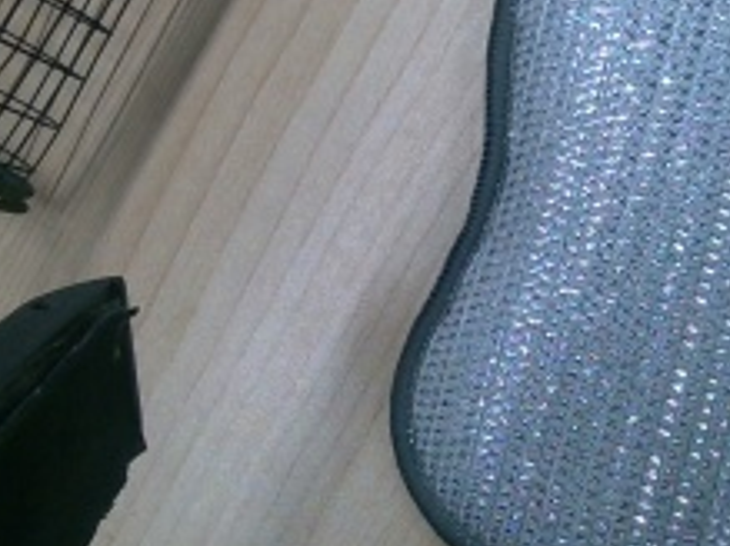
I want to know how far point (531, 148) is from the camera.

160 millimetres

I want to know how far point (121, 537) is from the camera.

184 millimetres

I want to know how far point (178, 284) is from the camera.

182 millimetres

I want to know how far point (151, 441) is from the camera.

183 millimetres

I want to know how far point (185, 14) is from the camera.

182 millimetres

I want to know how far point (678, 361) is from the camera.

155 millimetres

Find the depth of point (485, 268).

162 millimetres

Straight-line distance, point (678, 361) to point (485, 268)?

46 millimetres

